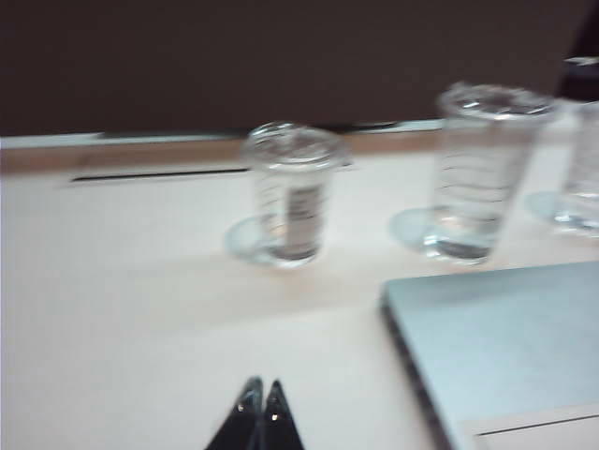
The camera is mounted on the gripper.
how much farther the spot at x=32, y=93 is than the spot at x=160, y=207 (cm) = 10.9
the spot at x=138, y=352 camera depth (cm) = 30.9
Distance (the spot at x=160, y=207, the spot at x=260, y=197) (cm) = 17.6
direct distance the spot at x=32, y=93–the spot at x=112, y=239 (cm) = 32.8
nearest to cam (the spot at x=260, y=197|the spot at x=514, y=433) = spot at x=514, y=433
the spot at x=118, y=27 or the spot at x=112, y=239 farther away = spot at x=118, y=27
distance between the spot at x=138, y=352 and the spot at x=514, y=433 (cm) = 24.9
